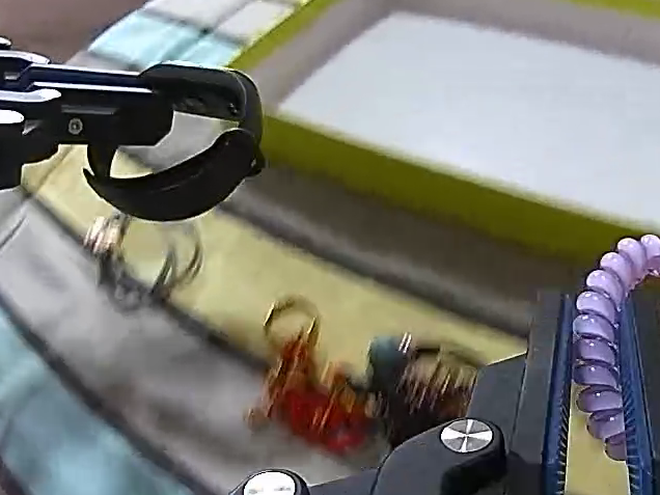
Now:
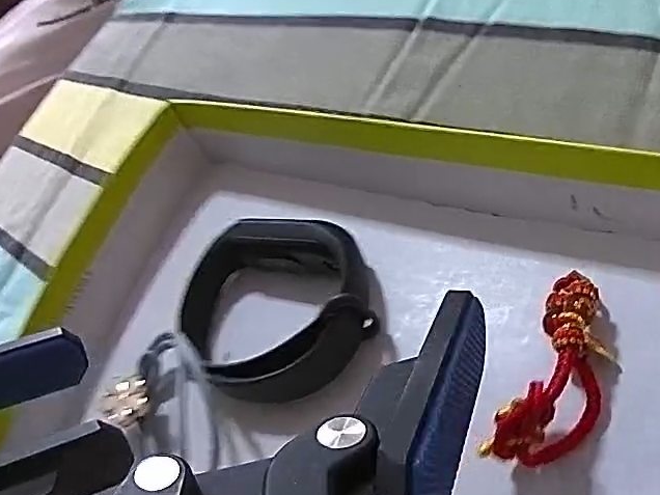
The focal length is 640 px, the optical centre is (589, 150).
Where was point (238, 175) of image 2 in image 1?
[414, 7]
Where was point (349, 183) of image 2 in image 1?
[497, 14]
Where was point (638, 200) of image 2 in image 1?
out of view
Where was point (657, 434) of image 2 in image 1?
out of view
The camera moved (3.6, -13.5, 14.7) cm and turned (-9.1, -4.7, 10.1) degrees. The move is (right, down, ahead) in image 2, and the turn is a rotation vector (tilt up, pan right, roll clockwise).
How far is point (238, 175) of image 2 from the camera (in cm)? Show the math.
Match in image 1: (414, 7)
Lens distortion: too large to triangulate
Depth ≈ 21.1 cm
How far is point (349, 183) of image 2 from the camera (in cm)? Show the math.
Match in image 1: (497, 14)
Lens distortion: too large to triangulate
Depth ≈ 19.7 cm
